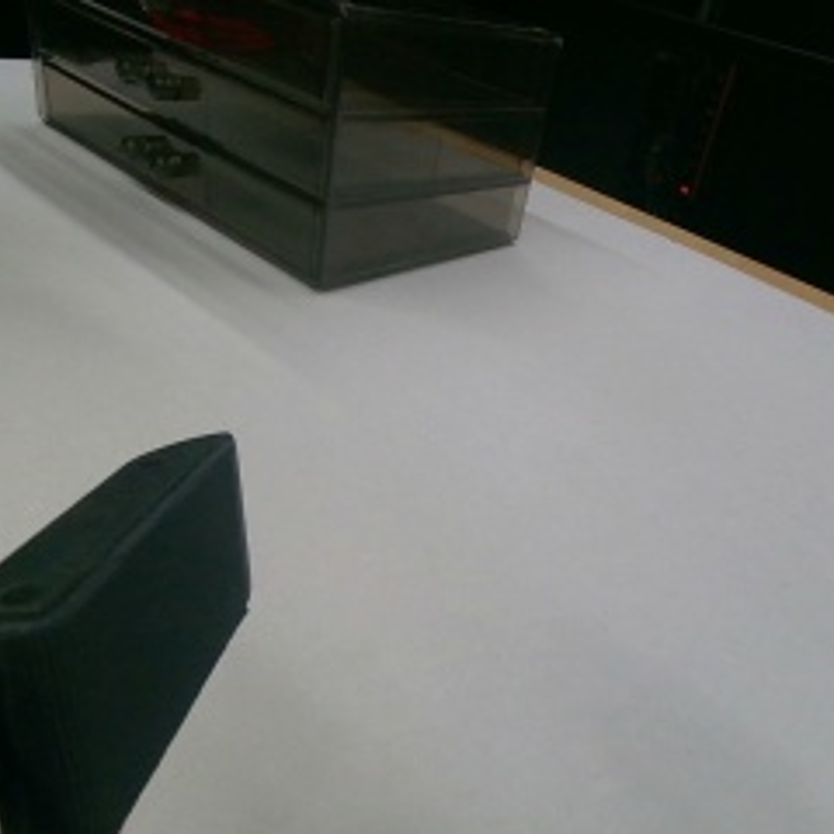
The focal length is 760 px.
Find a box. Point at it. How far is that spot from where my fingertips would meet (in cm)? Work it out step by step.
Where the fingertips would meet: at (569, 461), depth ~ 11.2 cm
Box: at (328, 119), depth ~ 27.2 cm
Ahead = object depth - fingertip depth = 27.2 - 11.2 = 16.0 cm
Right of the fingertips ~ -7.4 cm
Down from the fingertips ~ -11.4 cm
Distance = sqrt(ahead**2 + right**2 + down**2) = sqrt(16.0**2 + (-7.4)**2 + (-11.4)**2) = 21.0 cm
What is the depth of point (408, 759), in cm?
14.6
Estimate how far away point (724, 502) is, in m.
0.243
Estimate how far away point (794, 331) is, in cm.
38.5
